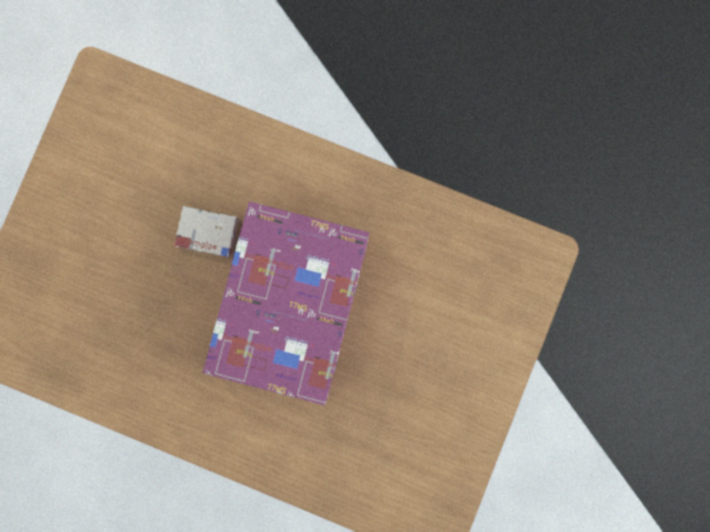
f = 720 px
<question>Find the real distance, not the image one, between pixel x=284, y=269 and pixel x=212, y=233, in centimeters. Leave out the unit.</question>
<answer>9.3</answer>
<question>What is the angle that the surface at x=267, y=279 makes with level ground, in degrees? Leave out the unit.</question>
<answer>0</answer>
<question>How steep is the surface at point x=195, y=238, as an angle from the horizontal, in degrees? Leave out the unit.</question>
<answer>0</answer>
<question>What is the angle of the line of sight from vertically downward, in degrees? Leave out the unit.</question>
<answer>4</answer>
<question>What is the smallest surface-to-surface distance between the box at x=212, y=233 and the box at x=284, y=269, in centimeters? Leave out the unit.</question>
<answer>1.4</answer>
